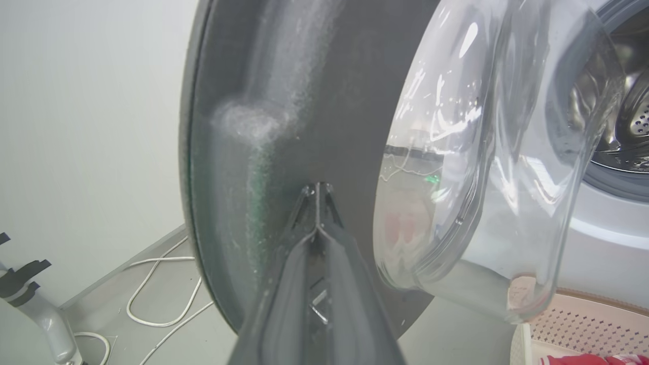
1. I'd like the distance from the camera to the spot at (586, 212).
It's 424 mm away.
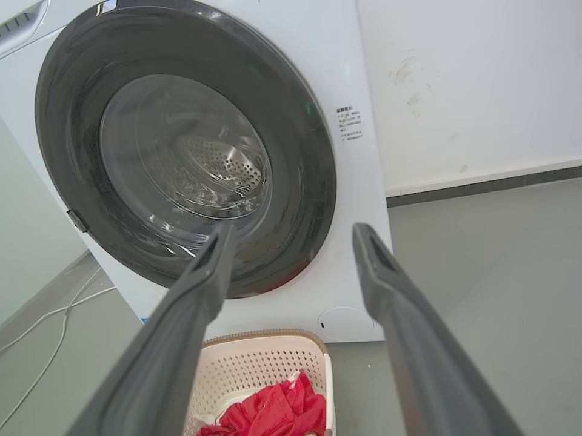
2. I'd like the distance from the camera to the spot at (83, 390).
It's 774 mm away.
